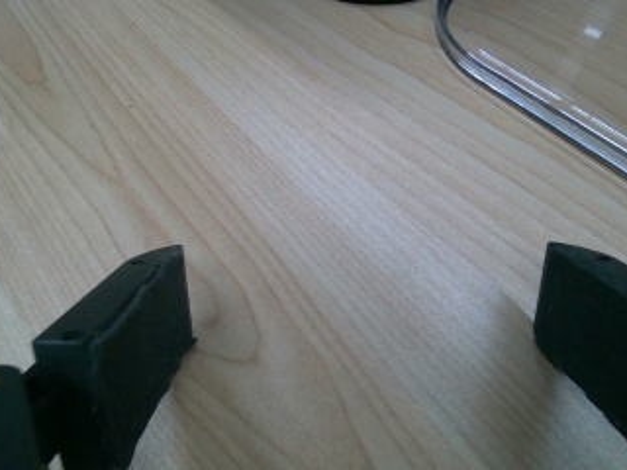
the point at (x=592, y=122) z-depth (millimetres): 128
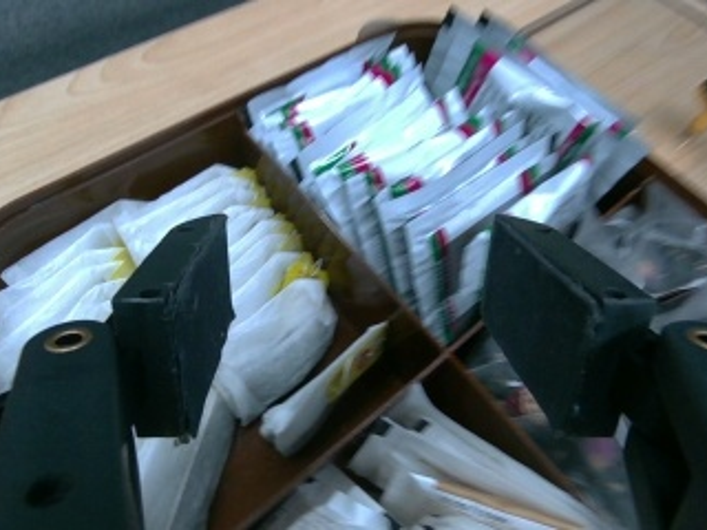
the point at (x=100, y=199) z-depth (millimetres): 176
